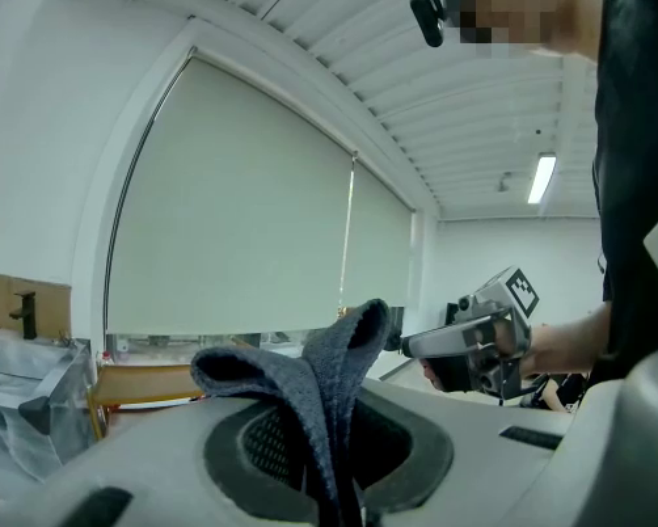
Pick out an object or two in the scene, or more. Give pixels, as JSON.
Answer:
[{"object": "cloth", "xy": [320, 392]}]

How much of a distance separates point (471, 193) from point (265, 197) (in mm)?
3347

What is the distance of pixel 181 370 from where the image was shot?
73.3 cm

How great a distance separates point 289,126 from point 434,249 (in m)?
3.226

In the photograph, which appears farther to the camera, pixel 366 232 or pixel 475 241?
pixel 475 241

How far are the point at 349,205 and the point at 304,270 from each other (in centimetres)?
91.0

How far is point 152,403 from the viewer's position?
1.446 feet

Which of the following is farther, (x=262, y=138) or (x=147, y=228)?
(x=262, y=138)

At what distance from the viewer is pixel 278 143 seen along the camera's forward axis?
1.443m

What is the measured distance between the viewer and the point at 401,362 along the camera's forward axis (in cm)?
261.9

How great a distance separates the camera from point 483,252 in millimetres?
3087

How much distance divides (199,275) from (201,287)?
7.0 centimetres

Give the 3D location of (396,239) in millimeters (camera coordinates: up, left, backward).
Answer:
(359, -983, -2820)

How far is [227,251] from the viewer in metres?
1.149

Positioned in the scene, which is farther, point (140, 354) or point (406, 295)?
point (406, 295)

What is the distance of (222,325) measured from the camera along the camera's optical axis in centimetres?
108.7

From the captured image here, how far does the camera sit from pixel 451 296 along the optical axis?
3.280 m

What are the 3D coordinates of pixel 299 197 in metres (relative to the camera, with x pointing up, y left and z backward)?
(0.546, 0.238, -1.581)
